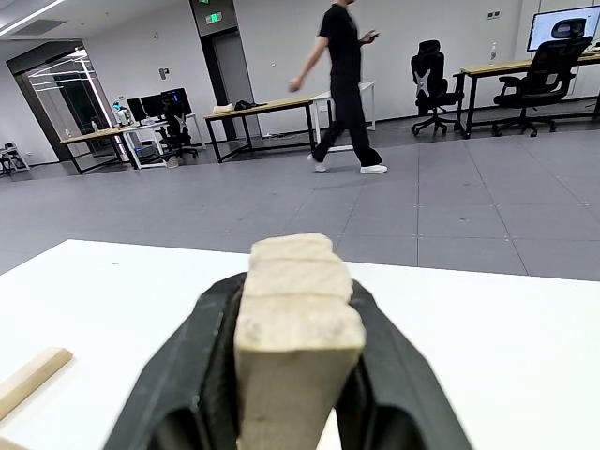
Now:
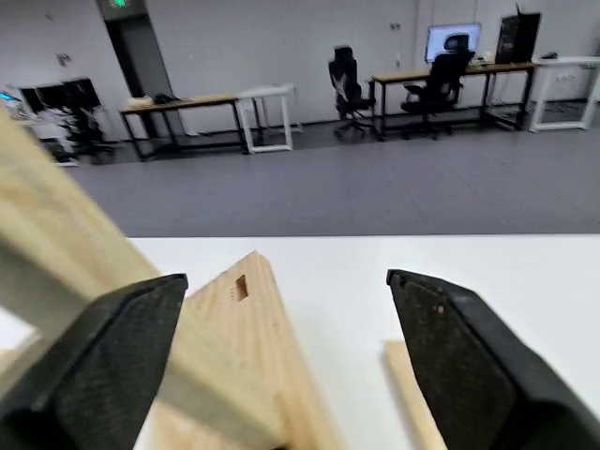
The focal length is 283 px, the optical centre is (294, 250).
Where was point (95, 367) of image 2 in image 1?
on the gripper
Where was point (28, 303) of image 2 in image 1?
out of view
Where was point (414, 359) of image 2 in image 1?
on the gripper
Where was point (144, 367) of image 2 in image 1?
on the gripper
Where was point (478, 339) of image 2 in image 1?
on the gripper
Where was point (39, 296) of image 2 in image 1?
out of view
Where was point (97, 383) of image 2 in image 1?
on the gripper
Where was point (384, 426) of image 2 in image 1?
out of view
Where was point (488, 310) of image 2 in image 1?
on the gripper
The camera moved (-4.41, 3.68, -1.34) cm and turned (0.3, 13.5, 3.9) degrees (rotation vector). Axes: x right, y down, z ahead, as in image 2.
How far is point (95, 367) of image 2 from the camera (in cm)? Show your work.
Match in image 1: it moves with the camera, so can't triangulate
Depth by eye ≈ 5.5 cm
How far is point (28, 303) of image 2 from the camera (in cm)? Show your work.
Match in image 1: out of view, so can't triangulate
Depth by eye ≈ 7.3 cm
